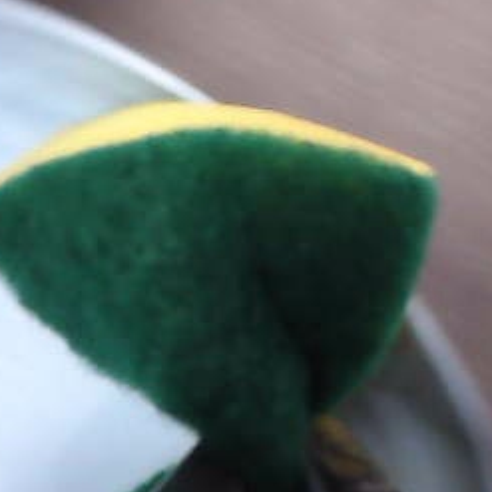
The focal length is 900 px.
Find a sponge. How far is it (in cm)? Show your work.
Location: (224, 253)
Edges: (78, 128), (379, 354)
Apparent size = √((379 - 78)² + (354 - 128)²) = 376 px
True size ≈ 5.0 cm
Distance = focal length × true size / apparent size = 900 × 5.0 / 376 = 12.0 cm
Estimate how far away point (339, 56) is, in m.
0.288
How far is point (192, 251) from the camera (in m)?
0.107
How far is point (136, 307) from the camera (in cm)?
10.8
